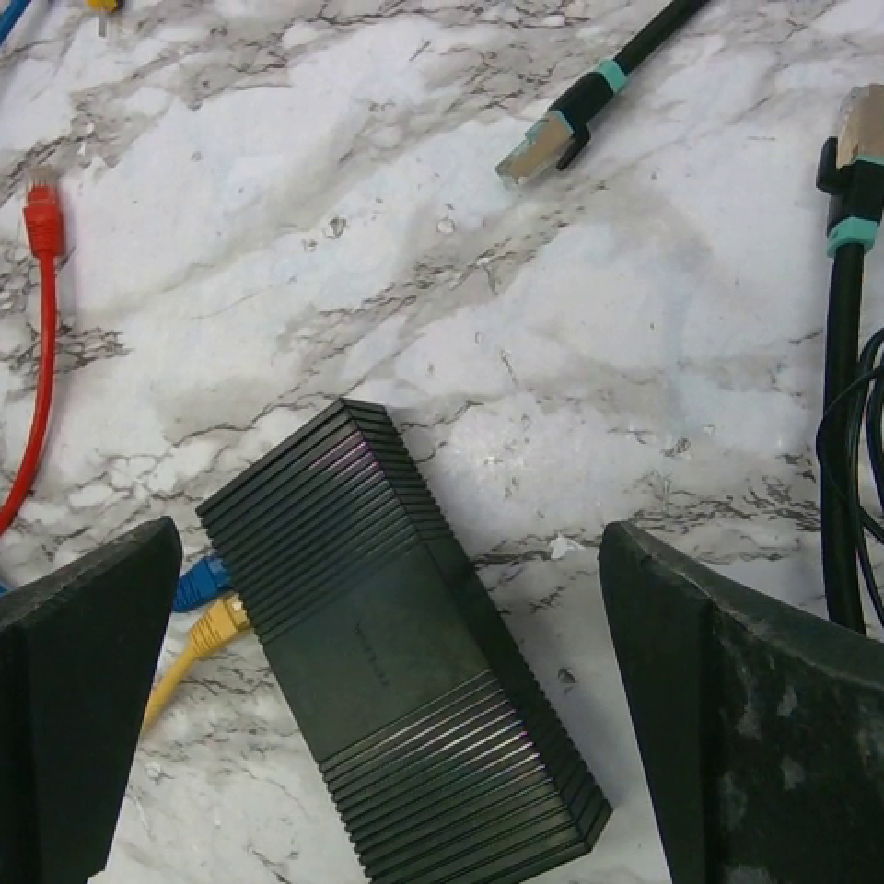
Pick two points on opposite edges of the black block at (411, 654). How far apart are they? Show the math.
Actual size ≈ 6.9 cm
Edges: (296, 720), (495, 607)
Apparent size = sqrt((495 - 296)^2 + (720 - 607)^2) = 229 px
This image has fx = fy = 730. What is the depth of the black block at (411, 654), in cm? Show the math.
Depth = focal length * actual size / apparent size = 730 * 6.9 / 229 = 22.0 cm
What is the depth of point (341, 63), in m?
0.258
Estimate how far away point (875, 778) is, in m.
0.060
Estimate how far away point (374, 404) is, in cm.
23.5
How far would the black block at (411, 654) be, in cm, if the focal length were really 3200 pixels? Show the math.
Depth = focal length * actual size / apparent size = 3200 * 6.9 / 229 = 96.4 cm
